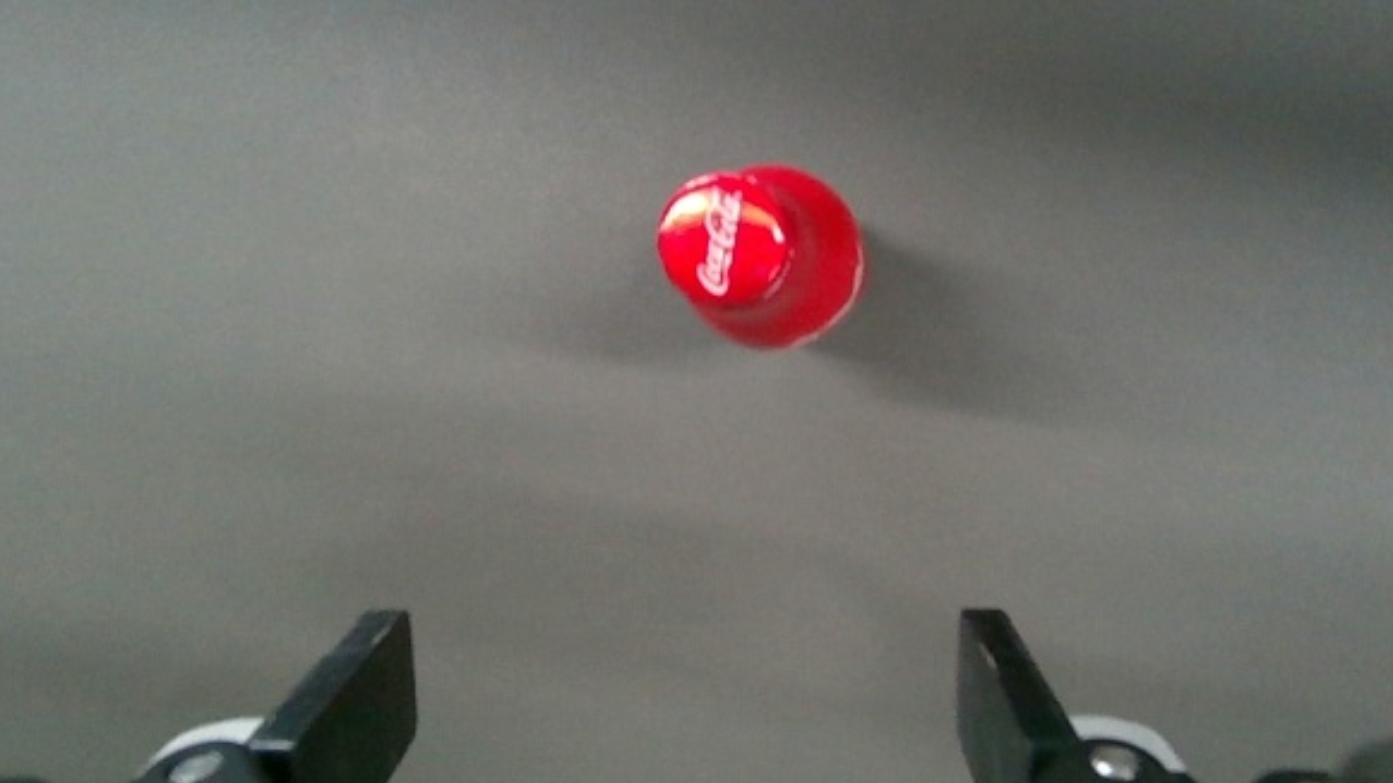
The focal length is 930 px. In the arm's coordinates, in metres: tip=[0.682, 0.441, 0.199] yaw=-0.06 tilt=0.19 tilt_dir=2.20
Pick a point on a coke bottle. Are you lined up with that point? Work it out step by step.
Coke bottle: at (757, 253)
Where the gripper would land: (780, 455)
Error right in the image ~ 0.013 m (measured parallel to the ground, though from here the point appears left of the landing spot)
Error up in the image ~ 0.064 m
Image right, in the arm's axes = (cos(yaw), sin(yaw)) = (cos(-0.06), sin(-0.06)) = (0.998, -0.060)
Image up, in the arm's axes = (-sin(yaw), cos(yaw)) = (0.060, 0.998)
Move = error right * image right + error up * image up = 0.013 * (0.998, -0.060) + 0.064 * (0.060, 0.998) = (0.017, 0.063) m
Goal = tip + move = (0.682, 0.441) + (0.017, 0.063) = (0.699, 0.504) m
Length of the move = sqrt(0.017**2 + 0.063**2) = 0.065 m
Lined up (within 0.02 m)? 0.065 >= 0.02, so no
